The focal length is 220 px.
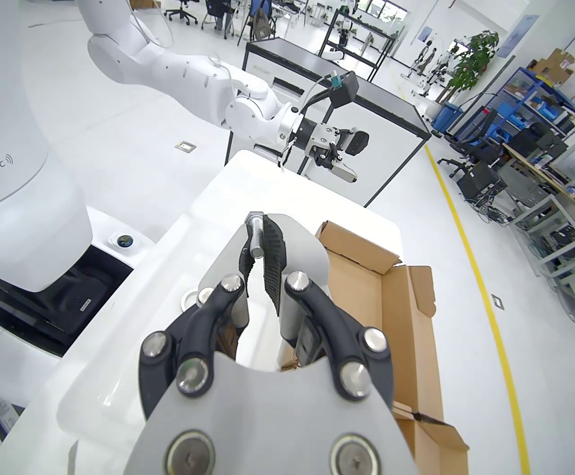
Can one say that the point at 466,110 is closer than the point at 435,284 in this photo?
No

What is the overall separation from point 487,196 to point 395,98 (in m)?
2.827

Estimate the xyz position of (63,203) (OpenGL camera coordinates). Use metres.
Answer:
(-0.327, 0.038, -0.319)

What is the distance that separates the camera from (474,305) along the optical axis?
5.386ft

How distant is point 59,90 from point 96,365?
254.2 centimetres

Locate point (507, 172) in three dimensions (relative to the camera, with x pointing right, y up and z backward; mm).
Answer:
(3188, 785, -2762)

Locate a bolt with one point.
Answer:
(254, 230)

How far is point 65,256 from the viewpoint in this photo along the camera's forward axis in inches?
14.10

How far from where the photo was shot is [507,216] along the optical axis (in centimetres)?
296.0

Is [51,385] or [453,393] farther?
[453,393]

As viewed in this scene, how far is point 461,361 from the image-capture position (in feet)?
4.245

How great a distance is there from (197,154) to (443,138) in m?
5.198

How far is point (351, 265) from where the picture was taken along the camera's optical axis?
21.61 inches

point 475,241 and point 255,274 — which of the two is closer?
point 255,274

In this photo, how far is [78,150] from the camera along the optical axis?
1360mm

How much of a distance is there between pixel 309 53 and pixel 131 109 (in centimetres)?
163.0

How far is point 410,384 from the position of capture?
356mm

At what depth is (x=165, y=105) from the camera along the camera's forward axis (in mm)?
1976
